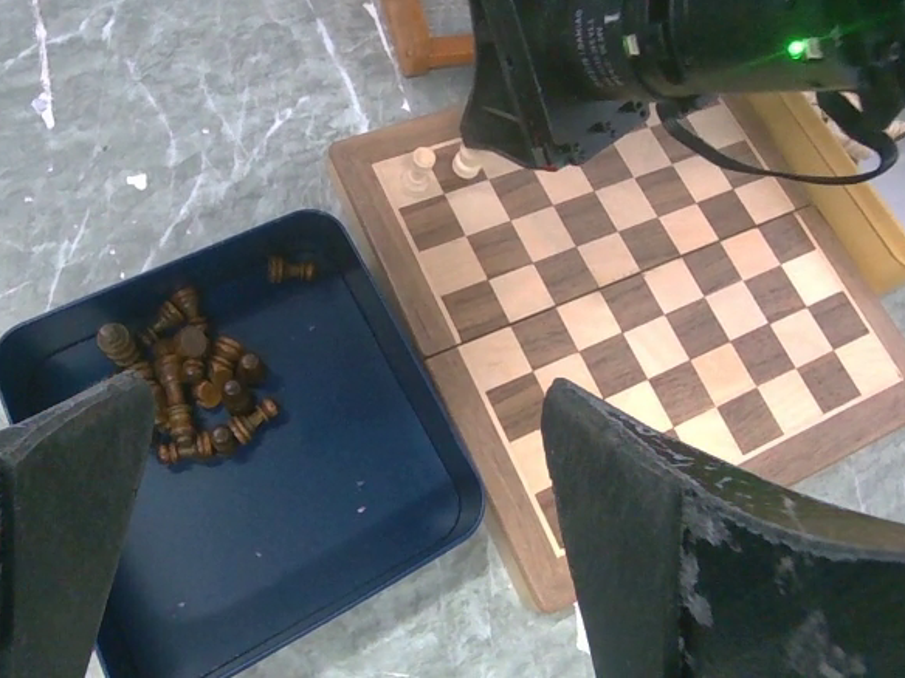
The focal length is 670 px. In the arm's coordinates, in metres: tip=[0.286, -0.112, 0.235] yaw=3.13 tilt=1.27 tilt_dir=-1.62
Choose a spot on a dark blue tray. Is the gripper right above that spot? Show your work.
Dark blue tray: at (279, 531)
Where the gripper would land: (302, 496)
Offset right in the picture ~ -0.011 m
Offset up in the picture ~ -0.018 m
Picture right, in the arm's axes = (cos(yaw), sin(yaw)) = (cos(3.13), sin(3.13)) = (-1.000, 0.012)
Picture up, in the arm's axes = (-sin(yaw), cos(yaw)) = (-0.012, -1.000)
Move = offset right * picture right + offset up * picture up = -0.011 * (-1.000, 0.012) + (-0.018) * (-0.012, -1.000) = (0.011, 0.018) m
New position = tip + move = (0.286, -0.112) + (0.011, 0.018) = (0.297, -0.094) m
Length of the move = sqrt(0.011**2 + 0.018**2) = 0.021 m
Lined up (within 0.02 m)? 0.021 >= 0.02, so no
